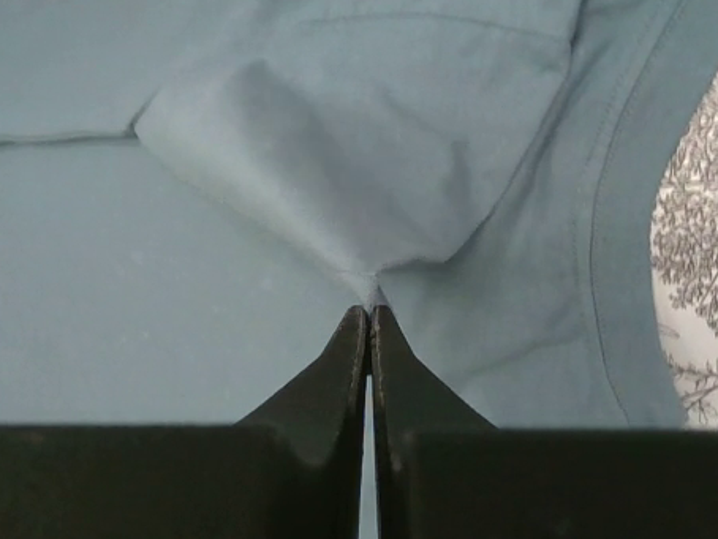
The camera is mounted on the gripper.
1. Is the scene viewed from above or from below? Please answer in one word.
Above
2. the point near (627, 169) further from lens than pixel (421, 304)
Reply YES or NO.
NO.
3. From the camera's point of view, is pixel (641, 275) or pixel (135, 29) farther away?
pixel (135, 29)
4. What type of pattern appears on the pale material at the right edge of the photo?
A dark, leafy plant print
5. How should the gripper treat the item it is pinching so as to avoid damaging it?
Lift gently, without tugging
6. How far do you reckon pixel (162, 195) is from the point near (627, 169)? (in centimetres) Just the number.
23.7
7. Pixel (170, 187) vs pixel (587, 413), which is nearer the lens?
pixel (587, 413)
